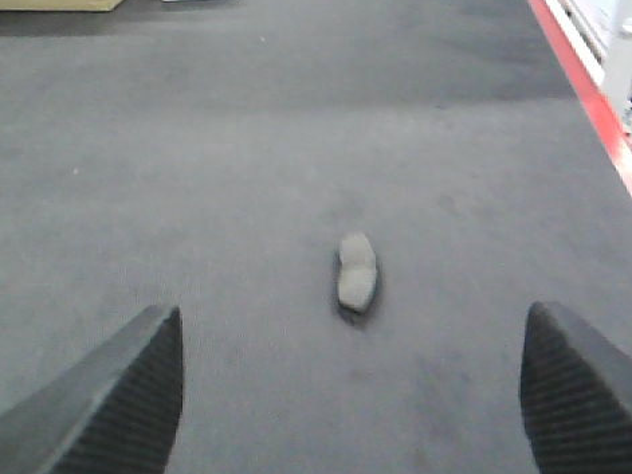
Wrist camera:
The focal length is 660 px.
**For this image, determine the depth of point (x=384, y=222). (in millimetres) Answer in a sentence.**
Seen from the camera, point (x=384, y=222) lies at a depth of 597 mm.

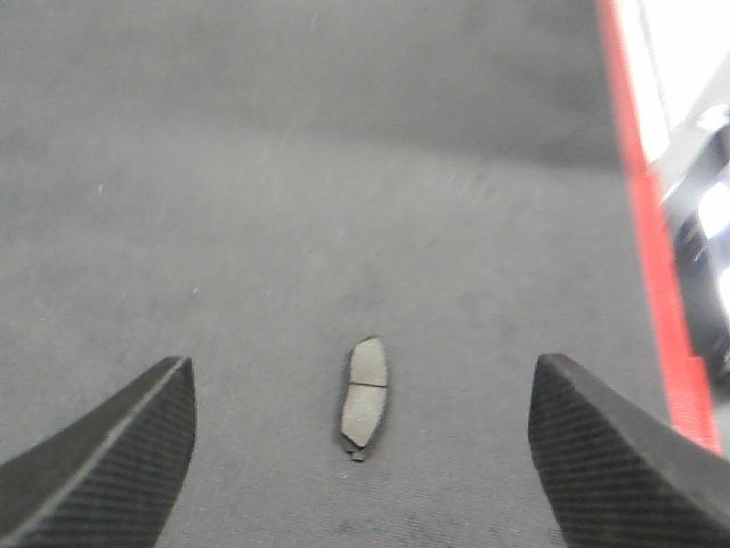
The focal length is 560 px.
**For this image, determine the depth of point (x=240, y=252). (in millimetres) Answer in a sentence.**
Seen from the camera, point (x=240, y=252) lies at a depth of 597 mm.

